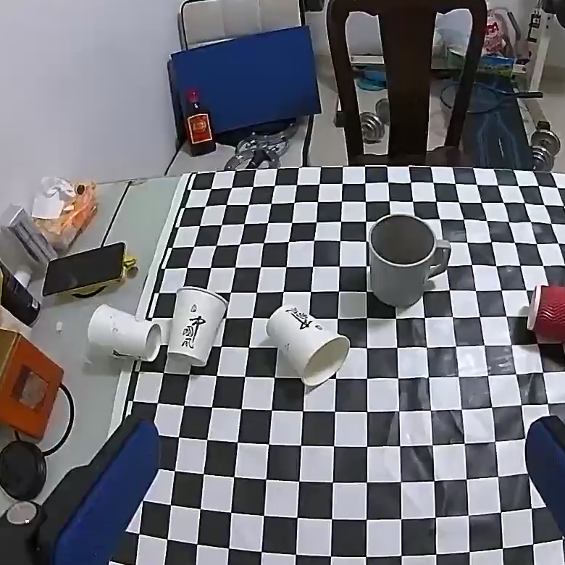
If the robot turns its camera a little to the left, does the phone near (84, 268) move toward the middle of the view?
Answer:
yes
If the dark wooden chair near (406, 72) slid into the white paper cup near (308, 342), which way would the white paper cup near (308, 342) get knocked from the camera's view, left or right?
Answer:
left
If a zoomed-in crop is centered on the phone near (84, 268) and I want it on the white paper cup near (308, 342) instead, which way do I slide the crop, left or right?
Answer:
right
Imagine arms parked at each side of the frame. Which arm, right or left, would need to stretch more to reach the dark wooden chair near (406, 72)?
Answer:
left
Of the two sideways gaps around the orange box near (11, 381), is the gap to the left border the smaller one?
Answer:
yes
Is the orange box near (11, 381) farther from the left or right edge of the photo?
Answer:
right
